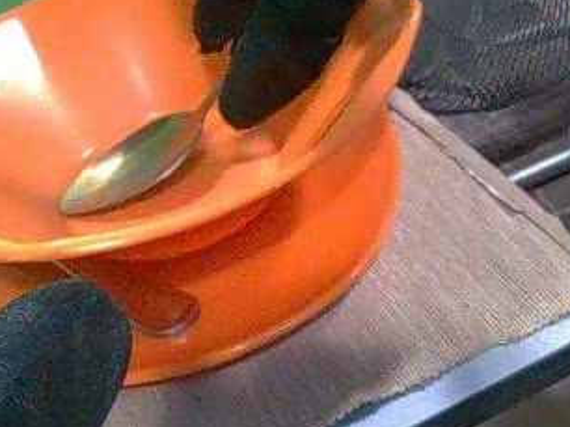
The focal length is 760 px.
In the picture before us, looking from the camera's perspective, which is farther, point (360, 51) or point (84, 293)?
point (360, 51)

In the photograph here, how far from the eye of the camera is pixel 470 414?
8.41 inches

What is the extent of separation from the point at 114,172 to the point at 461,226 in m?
0.131

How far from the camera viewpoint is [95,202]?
0.935 feet

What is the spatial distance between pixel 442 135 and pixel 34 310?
9.00 inches

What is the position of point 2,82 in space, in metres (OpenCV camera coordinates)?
(-0.112, -0.052, 0.306)

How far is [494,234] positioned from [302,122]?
7.5 centimetres

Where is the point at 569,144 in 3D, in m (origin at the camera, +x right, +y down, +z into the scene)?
(0.252, -0.061, 0.673)

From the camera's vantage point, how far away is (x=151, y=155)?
11.48 inches

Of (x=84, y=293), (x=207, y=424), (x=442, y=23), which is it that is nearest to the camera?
(x=84, y=293)

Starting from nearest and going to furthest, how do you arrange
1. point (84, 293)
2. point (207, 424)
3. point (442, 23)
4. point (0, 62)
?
point (84, 293) < point (207, 424) < point (0, 62) < point (442, 23)

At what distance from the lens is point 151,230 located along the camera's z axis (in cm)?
17.5

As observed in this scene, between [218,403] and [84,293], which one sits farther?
[218,403]

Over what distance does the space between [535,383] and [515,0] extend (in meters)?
0.491

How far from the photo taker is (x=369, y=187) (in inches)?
9.79

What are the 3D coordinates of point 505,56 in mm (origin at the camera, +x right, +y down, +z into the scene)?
(196, -138, 679)

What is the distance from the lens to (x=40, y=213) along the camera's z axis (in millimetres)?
278

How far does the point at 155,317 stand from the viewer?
22.9cm

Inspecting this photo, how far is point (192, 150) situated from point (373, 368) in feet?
0.386

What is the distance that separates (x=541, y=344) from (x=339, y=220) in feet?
0.233

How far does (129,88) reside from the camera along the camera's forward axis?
0.324 meters

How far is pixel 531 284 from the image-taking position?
232mm

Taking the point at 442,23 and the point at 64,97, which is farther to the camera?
the point at 442,23
